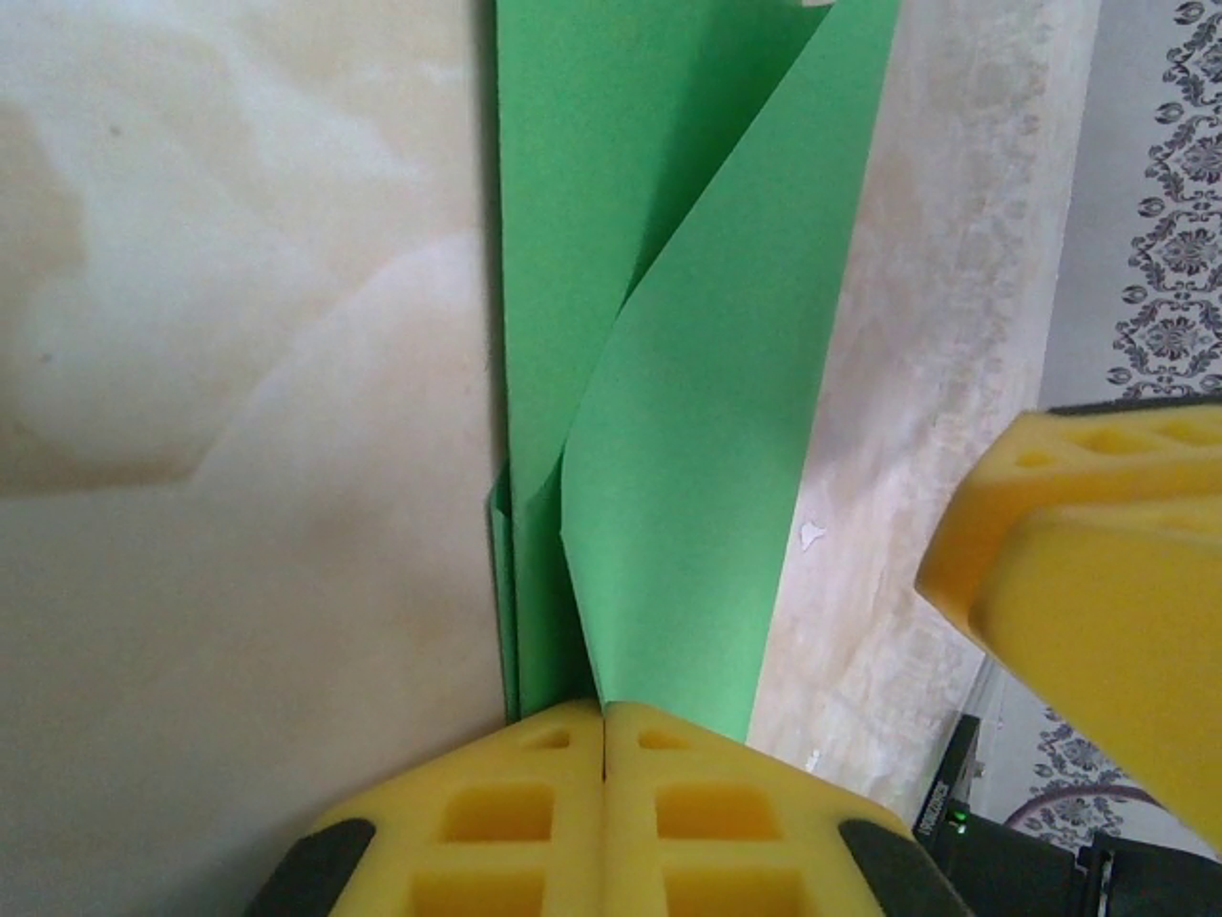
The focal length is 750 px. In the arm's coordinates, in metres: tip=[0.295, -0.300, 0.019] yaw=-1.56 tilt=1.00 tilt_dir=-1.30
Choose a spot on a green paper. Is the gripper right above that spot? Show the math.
Green paper: pixel (684, 453)
Where the gripper would land: (561, 721)
Offset right in the image ~ 0.019 m
Offset up in the image ~ 0.033 m
Image right, in the arm's axes = (cos(yaw), sin(yaw)) = (cos(-1.56), sin(-1.56)) = (0.011, -1.000)
Image up, in the arm's axes = (-sin(yaw), cos(yaw)) = (1.000, 0.011)
Move = offset right * image right + offset up * image up = 0.019 * (0.011, -1.000) + 0.033 * (1.000, 0.011) = (0.033, -0.019) m
New position = tip + move = (0.295, -0.300) + (0.033, -0.019) = (0.328, -0.319) m
Distance to move = sqrt(0.033**2 + (-0.019)**2) = 0.038 m
Lined up (within 0.02 m)? 0.038 >= 0.02, so no
